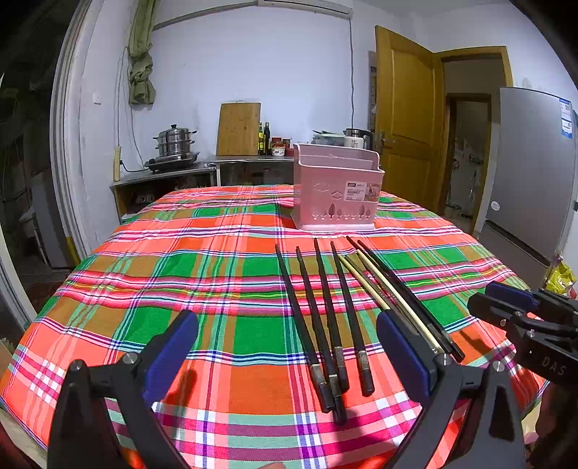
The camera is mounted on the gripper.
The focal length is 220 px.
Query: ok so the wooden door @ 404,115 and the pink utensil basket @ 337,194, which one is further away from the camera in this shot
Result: The wooden door
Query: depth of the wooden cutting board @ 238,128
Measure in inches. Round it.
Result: 59 in
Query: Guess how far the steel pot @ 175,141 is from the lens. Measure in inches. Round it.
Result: 47 in
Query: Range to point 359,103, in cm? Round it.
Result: 160 cm
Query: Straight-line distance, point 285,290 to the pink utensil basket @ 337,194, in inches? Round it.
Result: 8 in
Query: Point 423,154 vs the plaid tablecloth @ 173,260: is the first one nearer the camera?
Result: No
